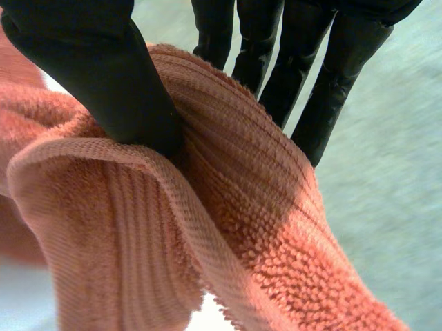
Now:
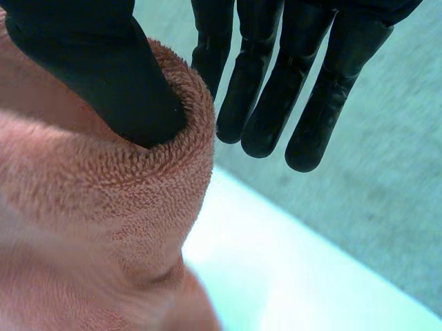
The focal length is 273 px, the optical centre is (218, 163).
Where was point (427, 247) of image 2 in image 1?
[385, 292]
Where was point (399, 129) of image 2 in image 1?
[371, 183]
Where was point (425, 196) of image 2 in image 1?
[387, 245]
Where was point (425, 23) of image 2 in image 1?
[398, 98]
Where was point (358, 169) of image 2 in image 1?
[332, 213]
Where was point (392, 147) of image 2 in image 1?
[364, 197]
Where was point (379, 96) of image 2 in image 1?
[357, 151]
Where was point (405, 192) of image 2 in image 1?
[370, 239]
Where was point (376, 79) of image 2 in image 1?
[356, 136]
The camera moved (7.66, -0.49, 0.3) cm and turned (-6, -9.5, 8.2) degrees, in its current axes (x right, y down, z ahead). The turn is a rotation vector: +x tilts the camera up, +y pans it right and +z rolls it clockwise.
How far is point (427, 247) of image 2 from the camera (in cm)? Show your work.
In image 1: (385, 292)
Lens distortion: small
Corrected for the turn = (385, 292) rotated by (6, 9.5, -8.2) degrees = (463, 243)
Shift in x = 463 - 427 = 36 px
Pixels from centre = 463 - 218 = 245 px
Depth = (focal length * move right - pixels from centre * move ahead) / shift = (273 * 7.66 - 245 * 0.3) / 36 = (2091.18 - 73.5) / 36 = 2017.68 / 36 = 56.0 cm
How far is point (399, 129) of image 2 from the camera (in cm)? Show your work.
In image 1: (371, 183)
Lens distortion: small
Corrected for the turn = (371, 183) rotated by (6, 9.5, -8.2) degrees = (437, 127)
Shift in x = 437 - 399 = 38 px
Pixels from centre = 437 - 218 = 219 px
Depth = (focal length * move right - pixels from centre * move ahead) / shift = (273 * 7.66 - 219 * 0.3) / 38 = (2091.18 - 65.7) / 38 = 2025.48 / 38 = 53.3 cm
